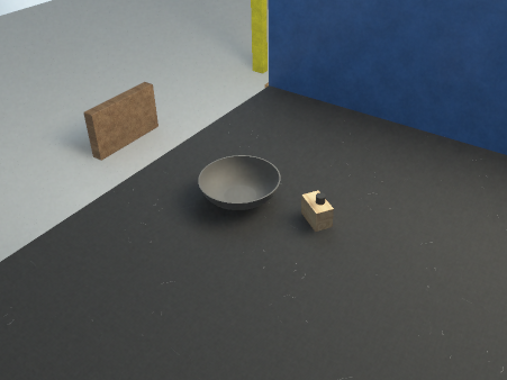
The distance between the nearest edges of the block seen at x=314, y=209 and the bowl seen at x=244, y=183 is 2.3 inches.
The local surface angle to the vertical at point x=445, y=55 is 0 degrees.
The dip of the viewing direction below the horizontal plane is 37 degrees.
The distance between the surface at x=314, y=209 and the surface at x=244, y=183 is 8.7 inches.
